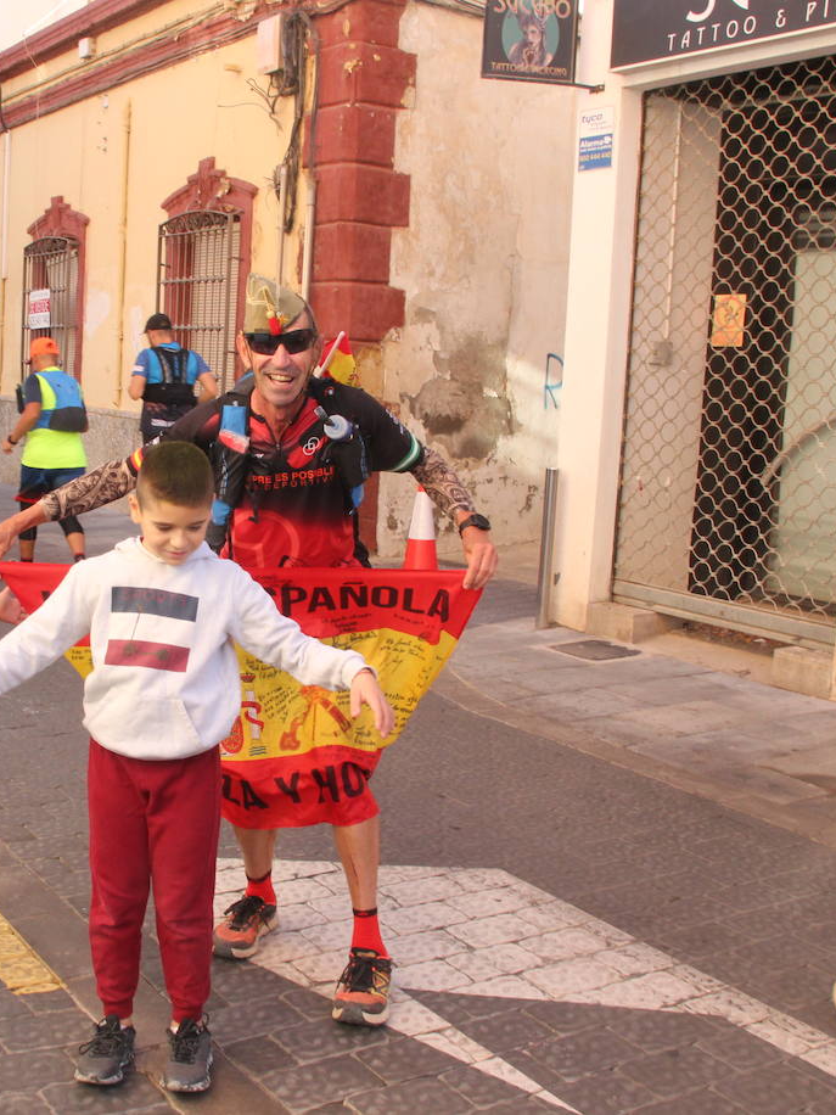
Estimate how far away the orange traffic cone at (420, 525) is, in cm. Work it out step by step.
Edge pixels: (420, 491), (420, 570)
Real size ≈ 24.5 cm
Apparent size = 570 - 491 = 79 px
Focal length ≈ 1360 px
Distance = focal length × real size / apparent size = 1360 × 24.5 / 79 = 421.8 cm
